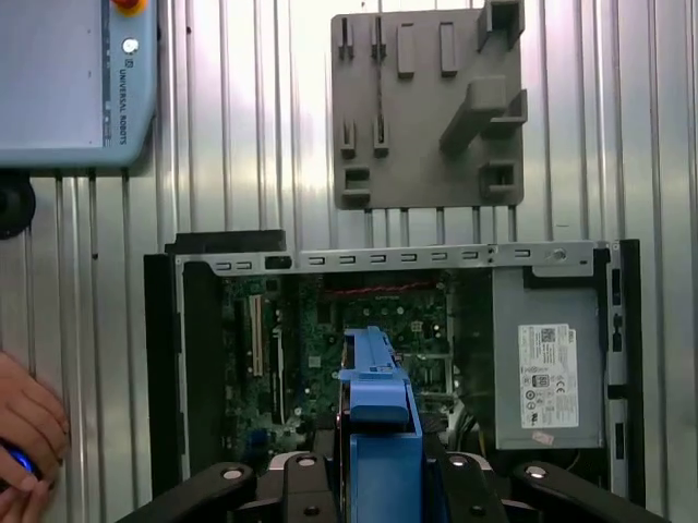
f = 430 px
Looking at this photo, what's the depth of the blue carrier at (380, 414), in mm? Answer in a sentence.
The depth of the blue carrier at (380, 414) is 127 millimeters.

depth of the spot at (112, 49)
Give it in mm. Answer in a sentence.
The spot at (112, 49) is at a depth of 456 millimeters.

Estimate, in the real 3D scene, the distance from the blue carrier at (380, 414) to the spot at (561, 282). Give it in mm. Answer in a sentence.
From the blue carrier at (380, 414) to the spot at (561, 282) it is 246 millimeters.

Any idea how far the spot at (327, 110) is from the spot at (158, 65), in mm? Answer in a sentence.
distance from the spot at (327, 110) to the spot at (158, 65) is roughly 203 millimeters

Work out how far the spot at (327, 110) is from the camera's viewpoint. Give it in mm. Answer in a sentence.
The spot at (327, 110) lies at roughly 486 millimeters from the camera.

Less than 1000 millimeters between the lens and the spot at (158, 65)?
yep

